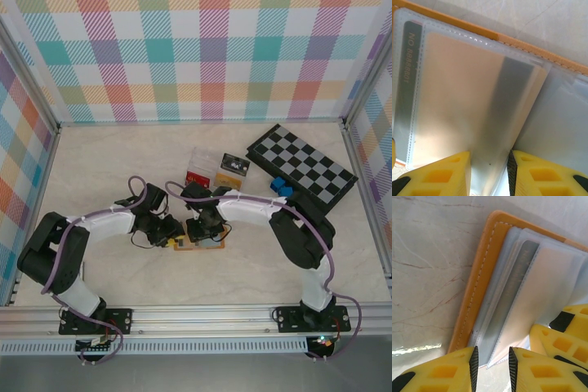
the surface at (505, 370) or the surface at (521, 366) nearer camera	The surface at (521, 366).
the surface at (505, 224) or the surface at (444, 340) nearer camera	The surface at (505, 224).
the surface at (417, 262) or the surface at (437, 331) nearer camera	The surface at (417, 262).
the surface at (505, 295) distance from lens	0.086 meters.
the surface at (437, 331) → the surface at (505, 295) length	0.042 meters.
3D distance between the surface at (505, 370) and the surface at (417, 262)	0.136 meters.
